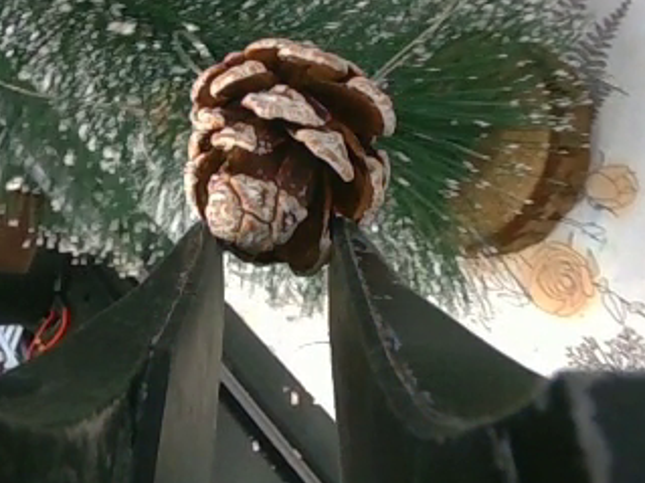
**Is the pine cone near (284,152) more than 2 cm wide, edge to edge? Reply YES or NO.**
YES

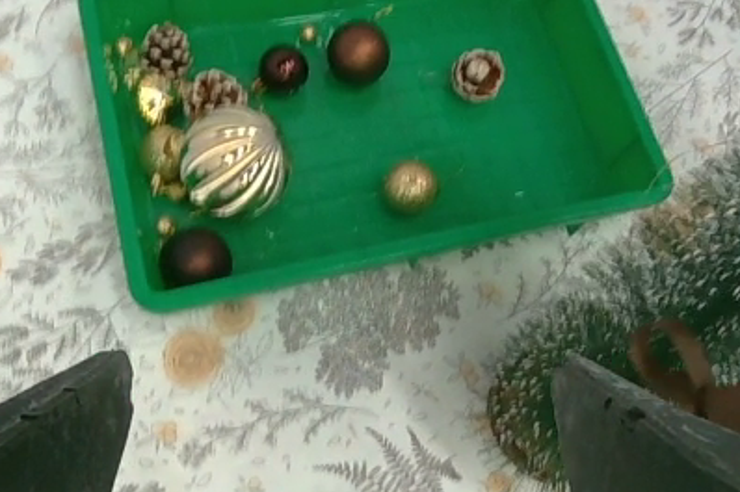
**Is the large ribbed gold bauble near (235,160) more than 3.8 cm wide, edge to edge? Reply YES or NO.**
YES

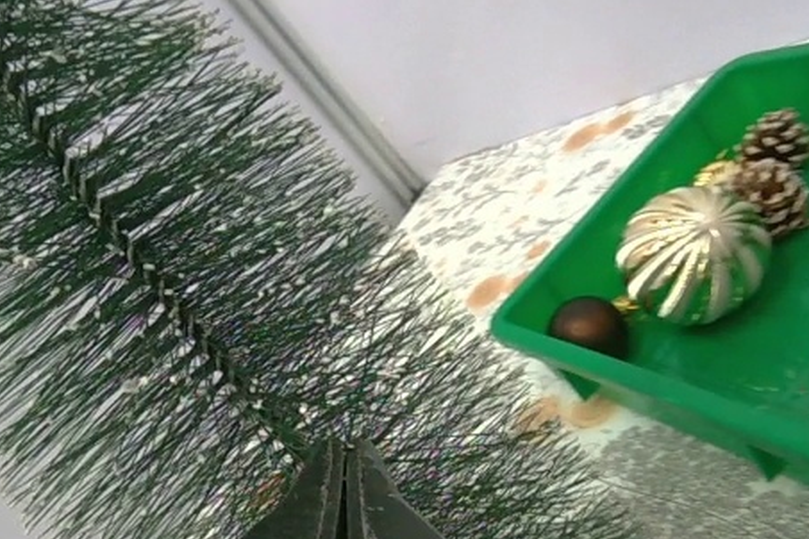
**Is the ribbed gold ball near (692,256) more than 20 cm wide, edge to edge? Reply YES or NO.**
NO

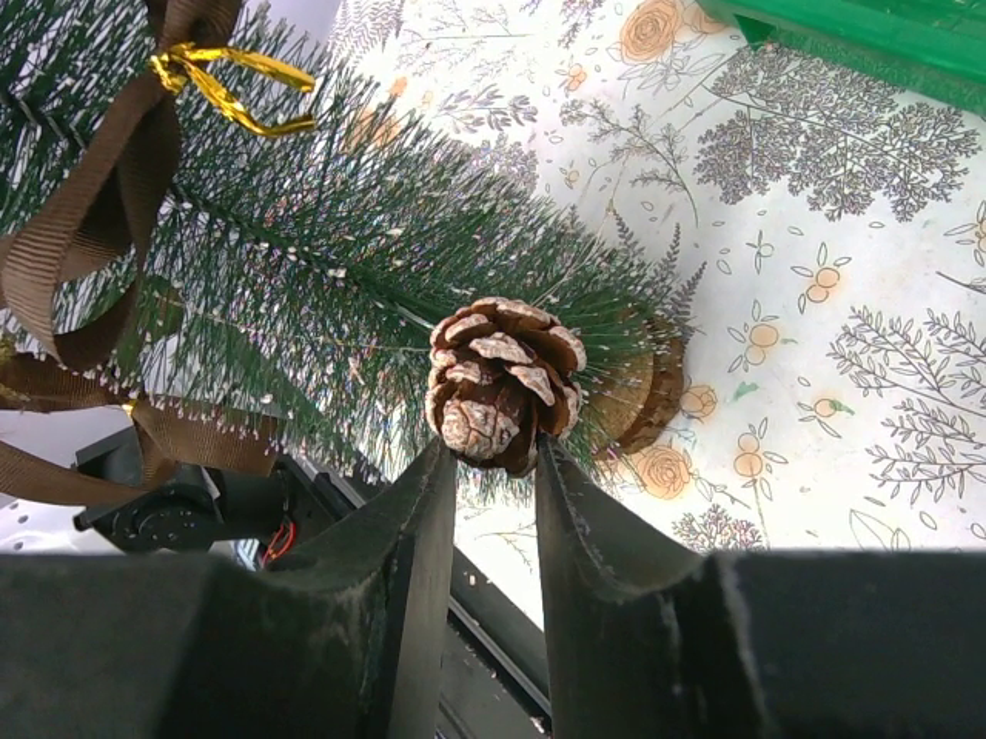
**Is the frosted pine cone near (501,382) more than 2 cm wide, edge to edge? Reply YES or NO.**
YES

